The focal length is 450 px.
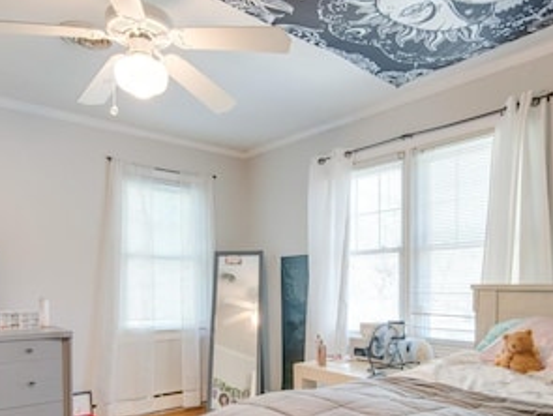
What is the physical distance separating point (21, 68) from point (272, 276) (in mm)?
2442

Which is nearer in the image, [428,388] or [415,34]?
[428,388]

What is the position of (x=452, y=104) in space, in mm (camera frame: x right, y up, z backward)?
(1128, 612, -3069)

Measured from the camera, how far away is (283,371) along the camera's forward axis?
12.6 ft

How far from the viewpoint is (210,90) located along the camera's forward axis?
2279 millimetres

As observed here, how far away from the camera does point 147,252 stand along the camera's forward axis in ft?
13.0

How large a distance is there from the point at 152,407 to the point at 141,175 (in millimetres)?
2033

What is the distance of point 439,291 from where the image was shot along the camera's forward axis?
2.94 meters

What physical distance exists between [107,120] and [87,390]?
2.19m

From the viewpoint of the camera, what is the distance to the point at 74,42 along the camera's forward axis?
266 cm

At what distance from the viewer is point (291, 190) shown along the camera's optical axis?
166 inches

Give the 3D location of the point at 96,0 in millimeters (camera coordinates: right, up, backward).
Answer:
(-824, 903, -2352)

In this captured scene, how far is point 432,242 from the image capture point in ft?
9.97

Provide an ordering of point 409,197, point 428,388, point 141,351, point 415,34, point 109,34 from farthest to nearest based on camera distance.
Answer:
1. point 141,351
2. point 409,197
3. point 415,34
4. point 109,34
5. point 428,388

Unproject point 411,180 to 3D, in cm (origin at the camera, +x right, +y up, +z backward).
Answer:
(93, 14, -321)

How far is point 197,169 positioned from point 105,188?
2.88 ft

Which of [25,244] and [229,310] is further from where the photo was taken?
[229,310]

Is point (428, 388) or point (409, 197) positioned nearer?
point (428, 388)

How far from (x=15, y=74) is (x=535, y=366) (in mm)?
3352

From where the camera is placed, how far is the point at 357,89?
10.8 ft

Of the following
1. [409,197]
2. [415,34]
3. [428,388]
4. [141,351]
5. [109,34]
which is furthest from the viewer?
[141,351]

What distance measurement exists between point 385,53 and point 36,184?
264 cm

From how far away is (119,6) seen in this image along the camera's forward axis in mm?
1864
